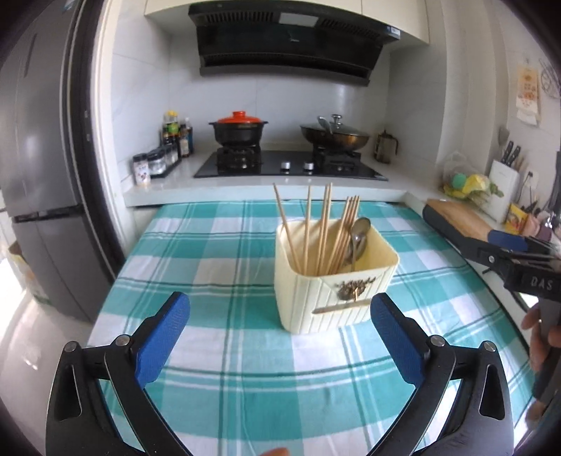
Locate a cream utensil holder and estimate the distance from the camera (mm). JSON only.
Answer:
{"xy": [330, 295], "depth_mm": 257}

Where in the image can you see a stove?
(291, 165)

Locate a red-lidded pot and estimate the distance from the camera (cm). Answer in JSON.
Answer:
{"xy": [238, 130], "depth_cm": 76.3}

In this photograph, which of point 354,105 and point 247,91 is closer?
point 247,91

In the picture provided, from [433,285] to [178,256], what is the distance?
573 mm

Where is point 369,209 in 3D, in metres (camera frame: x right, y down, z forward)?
(0.302, -0.075, 0.671)

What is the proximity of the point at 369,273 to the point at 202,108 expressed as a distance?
1.141 m

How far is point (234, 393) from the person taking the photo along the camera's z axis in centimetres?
21.7

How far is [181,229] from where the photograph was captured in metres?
0.530

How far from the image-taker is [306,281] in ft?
0.783

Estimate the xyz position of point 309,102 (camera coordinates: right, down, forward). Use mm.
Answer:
(171, -707, 1027)

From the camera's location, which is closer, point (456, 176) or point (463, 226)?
point (463, 226)

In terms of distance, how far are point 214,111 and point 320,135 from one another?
0.611m

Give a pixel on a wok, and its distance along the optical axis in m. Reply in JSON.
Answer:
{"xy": [333, 135], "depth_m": 0.758}

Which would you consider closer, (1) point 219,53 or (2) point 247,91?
(1) point 219,53

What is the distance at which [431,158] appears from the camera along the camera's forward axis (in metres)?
0.779

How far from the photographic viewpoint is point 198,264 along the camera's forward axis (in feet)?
1.392

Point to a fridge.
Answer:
(46, 158)

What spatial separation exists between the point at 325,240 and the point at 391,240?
0.989 ft

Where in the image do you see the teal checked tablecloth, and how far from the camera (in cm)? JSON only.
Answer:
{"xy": [217, 253], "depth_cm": 46.0}

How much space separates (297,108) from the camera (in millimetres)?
1040

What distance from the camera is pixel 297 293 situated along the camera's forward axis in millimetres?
253

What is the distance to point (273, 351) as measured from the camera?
27.6cm
